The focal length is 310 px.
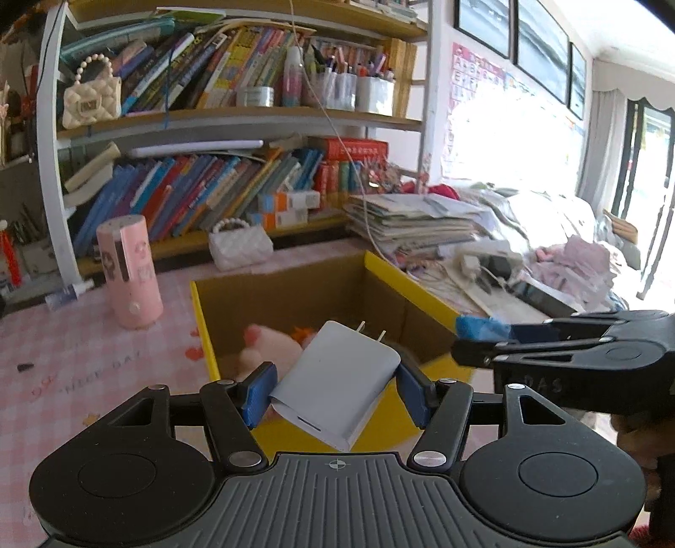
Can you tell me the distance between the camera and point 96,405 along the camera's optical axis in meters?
0.28

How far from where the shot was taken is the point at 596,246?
1000 mm

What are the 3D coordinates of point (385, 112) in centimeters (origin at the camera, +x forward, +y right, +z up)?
(70.9, 11.8, 45.7)

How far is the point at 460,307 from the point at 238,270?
1.406 feet

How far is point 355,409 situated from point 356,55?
0.88m

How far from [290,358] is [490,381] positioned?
26.3cm

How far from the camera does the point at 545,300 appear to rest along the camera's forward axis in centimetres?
54.2

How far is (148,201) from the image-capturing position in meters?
0.58

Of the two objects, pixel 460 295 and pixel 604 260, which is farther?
pixel 604 260

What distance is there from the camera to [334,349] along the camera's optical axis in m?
0.14

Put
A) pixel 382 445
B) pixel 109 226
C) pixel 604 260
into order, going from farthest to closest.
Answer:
pixel 604 260, pixel 109 226, pixel 382 445

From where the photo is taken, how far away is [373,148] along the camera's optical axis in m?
0.86

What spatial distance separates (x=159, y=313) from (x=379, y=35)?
0.90 metres

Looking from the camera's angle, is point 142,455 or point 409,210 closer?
point 142,455

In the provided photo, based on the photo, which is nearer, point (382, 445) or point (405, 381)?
point (405, 381)

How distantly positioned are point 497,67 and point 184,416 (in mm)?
1888

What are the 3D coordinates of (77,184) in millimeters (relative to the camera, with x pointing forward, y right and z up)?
(442, -524, 216)

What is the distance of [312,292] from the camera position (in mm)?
408

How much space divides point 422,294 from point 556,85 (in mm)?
2464

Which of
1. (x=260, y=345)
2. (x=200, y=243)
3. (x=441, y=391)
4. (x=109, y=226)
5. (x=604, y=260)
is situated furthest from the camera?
(x=604, y=260)

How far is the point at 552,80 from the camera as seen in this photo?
1.49 meters

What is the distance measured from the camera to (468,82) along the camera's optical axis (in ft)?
3.82

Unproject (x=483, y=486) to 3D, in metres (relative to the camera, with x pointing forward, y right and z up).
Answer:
(0.048, 0.028, -0.038)
